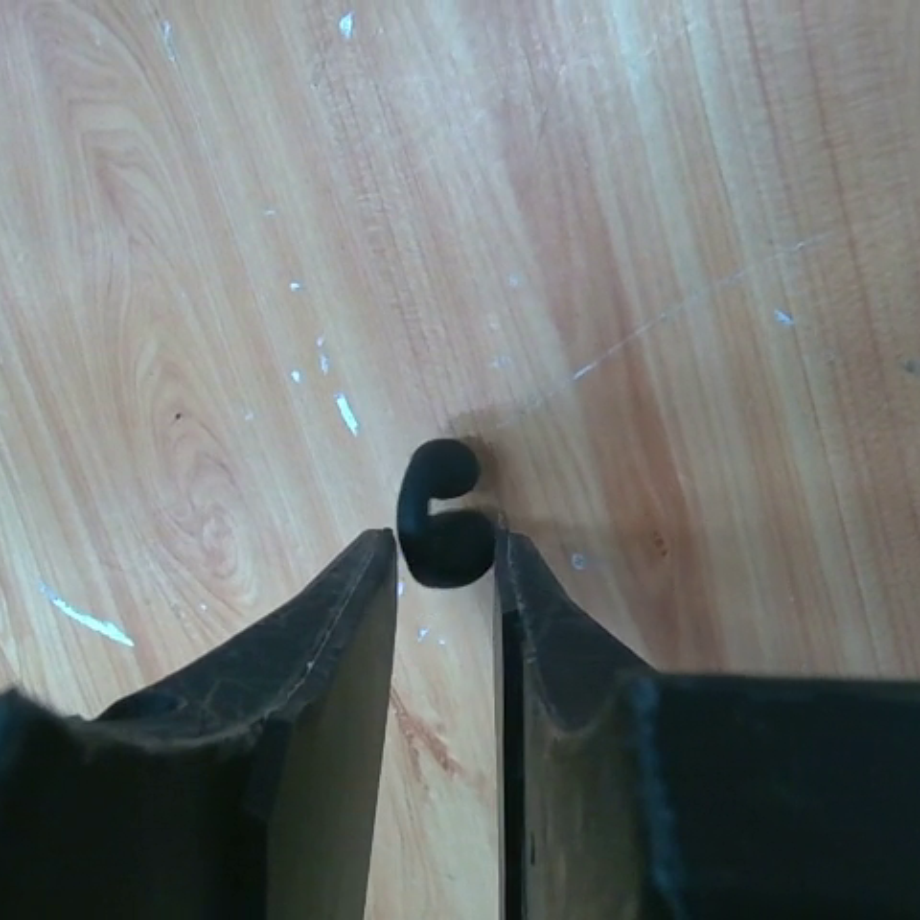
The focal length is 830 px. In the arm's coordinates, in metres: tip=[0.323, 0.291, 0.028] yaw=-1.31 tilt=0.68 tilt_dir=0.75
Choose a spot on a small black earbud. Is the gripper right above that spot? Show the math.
Small black earbud: at (443, 537)
Spot straight below the gripper: (434, 554)
Error right in the picture ≈ 0.002 m
Error up in the picture ≈ 0.003 m
Picture right, in the arm's axes = (cos(yaw), sin(yaw)) = (cos(-1.31), sin(-1.31)) = (0.258, -0.966)
Picture up, in the arm's axes = (-sin(yaw), cos(yaw)) = (0.966, 0.258)
Move = error right × picture right + error up × picture up = 0.002 × (0.258, -0.966) + 0.003 × (0.966, 0.258) = (0.003, -0.001) m
Target = tip + move = (0.323, 0.291) + (0.003, -0.001) = (0.326, 0.290) m
Length of the move = √(0.003² + (-0.001)²) = 0.003 m
Lined up (within 0.02 m)? 0.003 < 0.02, so yes
